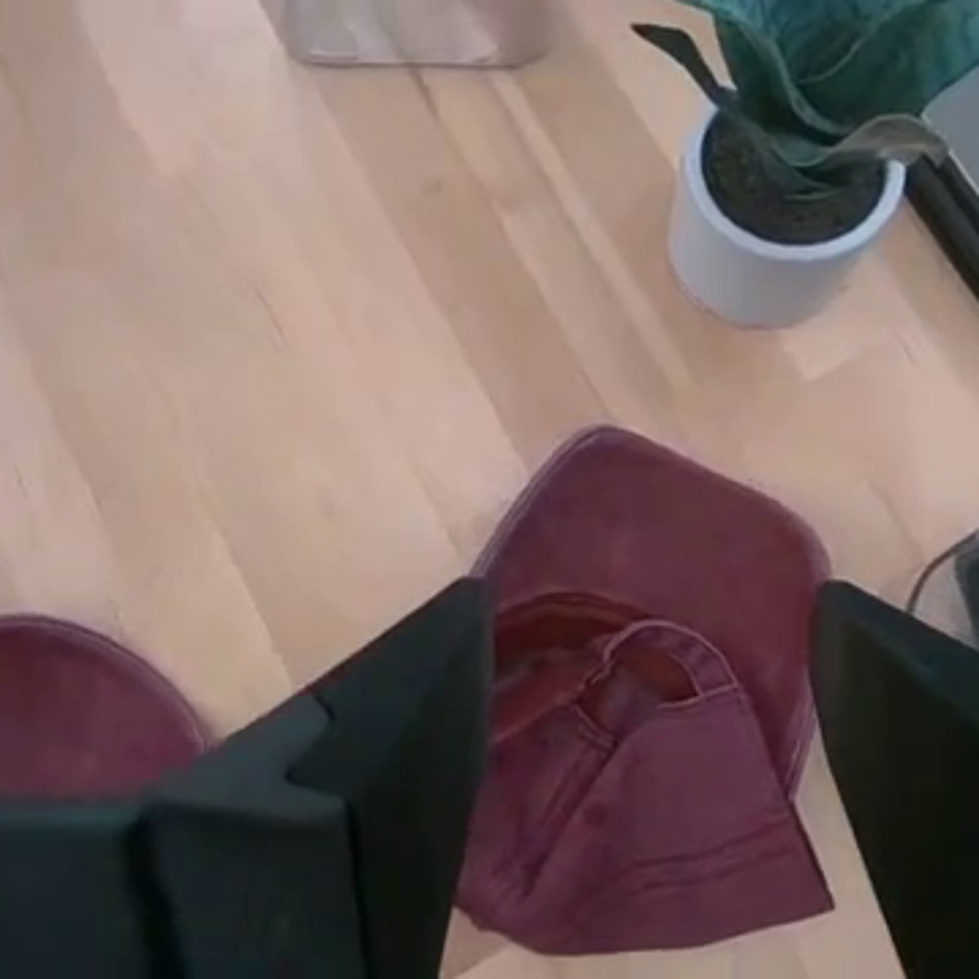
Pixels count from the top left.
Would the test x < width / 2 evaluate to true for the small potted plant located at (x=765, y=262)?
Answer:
No
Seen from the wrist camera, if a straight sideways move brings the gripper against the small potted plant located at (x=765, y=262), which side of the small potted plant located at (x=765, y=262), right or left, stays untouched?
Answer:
Right
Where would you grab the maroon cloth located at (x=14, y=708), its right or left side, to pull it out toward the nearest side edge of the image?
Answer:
Left
